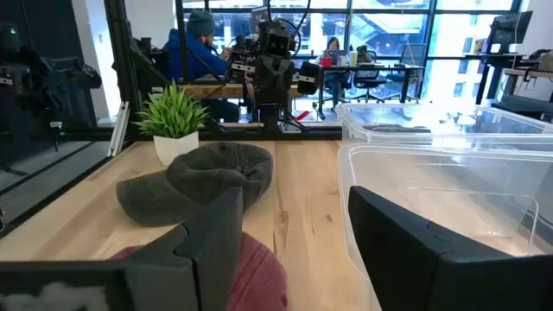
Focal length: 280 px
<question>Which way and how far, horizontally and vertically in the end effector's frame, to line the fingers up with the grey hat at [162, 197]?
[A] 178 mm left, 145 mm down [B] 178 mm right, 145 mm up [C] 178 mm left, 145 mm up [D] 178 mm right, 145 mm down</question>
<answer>[A]</answer>
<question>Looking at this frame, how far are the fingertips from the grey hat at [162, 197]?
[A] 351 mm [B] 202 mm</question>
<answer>[A]</answer>
